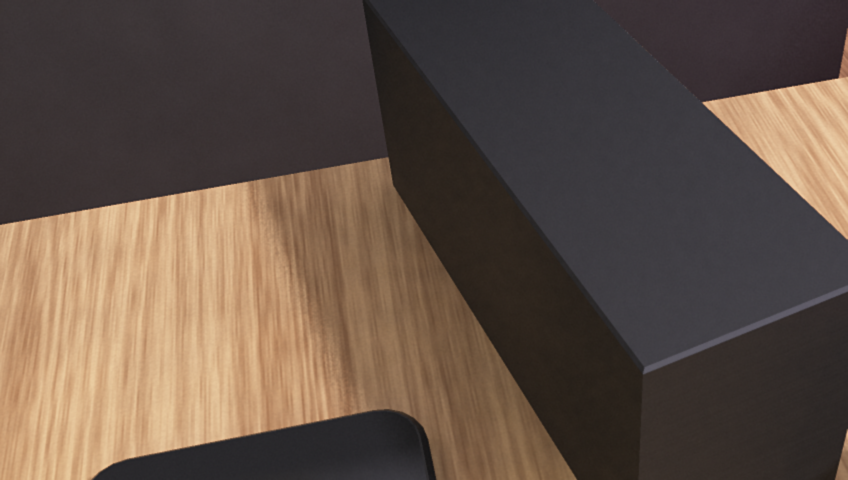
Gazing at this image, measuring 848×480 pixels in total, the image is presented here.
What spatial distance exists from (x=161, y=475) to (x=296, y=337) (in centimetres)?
5.1

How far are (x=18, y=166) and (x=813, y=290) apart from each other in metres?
0.41

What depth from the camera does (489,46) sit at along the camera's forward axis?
24.5 cm

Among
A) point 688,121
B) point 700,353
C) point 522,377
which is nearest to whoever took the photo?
point 700,353

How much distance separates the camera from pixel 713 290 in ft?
0.61

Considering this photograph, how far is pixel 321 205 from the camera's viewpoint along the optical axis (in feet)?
1.00

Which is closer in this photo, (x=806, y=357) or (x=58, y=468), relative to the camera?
(x=806, y=357)

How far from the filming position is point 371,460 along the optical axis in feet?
0.76

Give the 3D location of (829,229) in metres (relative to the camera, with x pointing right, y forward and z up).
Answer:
(0.070, 0.193, 0.002)

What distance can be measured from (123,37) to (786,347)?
1.157 feet

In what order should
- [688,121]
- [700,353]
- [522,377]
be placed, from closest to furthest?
[700,353]
[688,121]
[522,377]

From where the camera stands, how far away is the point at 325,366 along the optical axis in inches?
10.38

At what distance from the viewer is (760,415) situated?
19.7 centimetres

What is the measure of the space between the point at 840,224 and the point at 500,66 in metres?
0.10

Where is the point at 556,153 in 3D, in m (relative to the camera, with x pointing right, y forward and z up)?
(0.026, 0.216, 0.017)

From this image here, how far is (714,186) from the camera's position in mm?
204

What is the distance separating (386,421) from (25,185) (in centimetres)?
32.9

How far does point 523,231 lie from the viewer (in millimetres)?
209

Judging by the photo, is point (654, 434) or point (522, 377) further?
point (522, 377)

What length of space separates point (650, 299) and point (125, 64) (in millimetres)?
345

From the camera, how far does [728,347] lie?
18.0cm

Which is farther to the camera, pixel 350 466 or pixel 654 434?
pixel 350 466

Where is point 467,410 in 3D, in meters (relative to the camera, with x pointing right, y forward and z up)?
(0.010, 0.250, -0.038)
